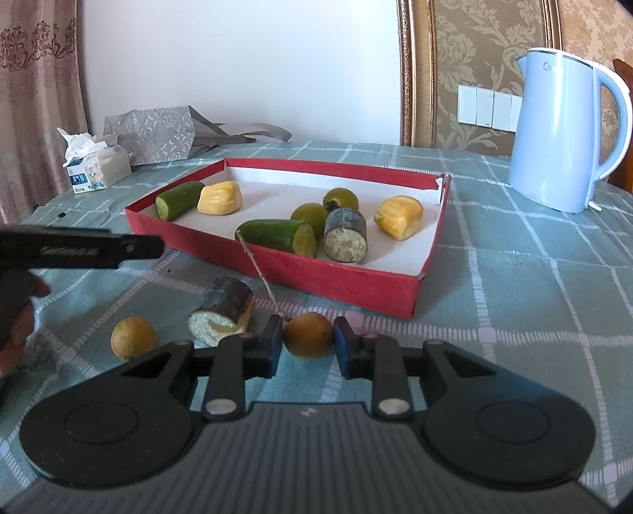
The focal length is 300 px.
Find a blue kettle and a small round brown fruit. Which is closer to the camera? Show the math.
Blue kettle: at (554, 167), depth: about 28.8 cm
Small round brown fruit: at (308, 334), depth: about 12.5 cm
Comparison: 12.5 < 28.8
Answer: small round brown fruit
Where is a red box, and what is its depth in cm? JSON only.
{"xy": [390, 293], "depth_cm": 16.9}
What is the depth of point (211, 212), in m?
0.319
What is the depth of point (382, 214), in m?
0.257
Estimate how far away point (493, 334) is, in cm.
15.8
